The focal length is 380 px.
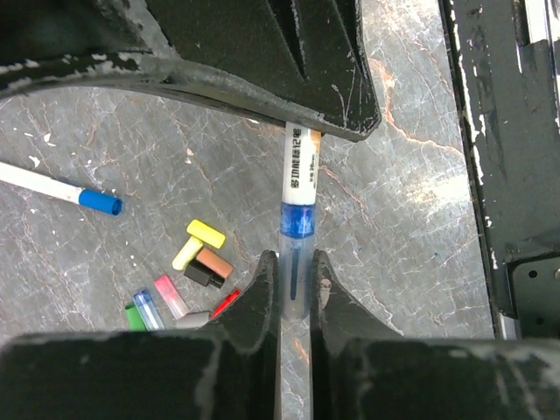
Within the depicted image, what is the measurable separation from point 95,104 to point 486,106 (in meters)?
0.306

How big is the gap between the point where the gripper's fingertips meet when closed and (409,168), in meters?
0.171

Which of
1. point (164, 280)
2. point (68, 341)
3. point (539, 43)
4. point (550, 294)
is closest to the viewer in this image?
point (68, 341)

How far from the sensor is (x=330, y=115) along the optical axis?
110mm

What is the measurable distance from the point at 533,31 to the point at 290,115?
246 millimetres

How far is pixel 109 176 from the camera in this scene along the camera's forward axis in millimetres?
332

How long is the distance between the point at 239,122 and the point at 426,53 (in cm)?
14.8

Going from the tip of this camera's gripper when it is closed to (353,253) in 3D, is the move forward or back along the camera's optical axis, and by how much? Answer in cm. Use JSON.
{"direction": "forward", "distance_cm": 15.7}

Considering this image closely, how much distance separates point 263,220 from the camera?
1.032 ft

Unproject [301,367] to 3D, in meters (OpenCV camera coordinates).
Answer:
(0.020, 0.142, 0.338)

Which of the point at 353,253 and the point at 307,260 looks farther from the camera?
the point at 353,253

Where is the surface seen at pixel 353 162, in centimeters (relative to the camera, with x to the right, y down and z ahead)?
(5.7, -3.7, 29.1)

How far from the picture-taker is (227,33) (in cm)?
8.3

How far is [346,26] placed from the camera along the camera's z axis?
10.7 cm

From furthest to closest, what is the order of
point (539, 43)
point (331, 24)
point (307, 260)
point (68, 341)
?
point (539, 43) → point (307, 260) → point (331, 24) → point (68, 341)

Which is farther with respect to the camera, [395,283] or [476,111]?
[395,283]

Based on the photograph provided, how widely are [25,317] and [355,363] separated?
1.448ft

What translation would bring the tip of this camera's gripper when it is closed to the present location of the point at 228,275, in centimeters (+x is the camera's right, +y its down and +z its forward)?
(-5.1, 3.7, 18.2)

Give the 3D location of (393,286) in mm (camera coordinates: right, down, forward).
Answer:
(94, 63, 307)

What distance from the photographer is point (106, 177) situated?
33.2cm

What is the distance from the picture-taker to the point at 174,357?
0.034 metres

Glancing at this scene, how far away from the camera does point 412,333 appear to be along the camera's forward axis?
312 millimetres

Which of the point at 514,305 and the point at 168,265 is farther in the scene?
the point at 168,265

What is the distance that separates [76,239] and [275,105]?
0.321 m

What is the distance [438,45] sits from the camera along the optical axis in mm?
262

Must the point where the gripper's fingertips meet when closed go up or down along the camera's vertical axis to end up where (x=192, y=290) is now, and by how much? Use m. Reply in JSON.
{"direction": "down", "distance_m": 0.052}

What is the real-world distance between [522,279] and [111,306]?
1.166 ft
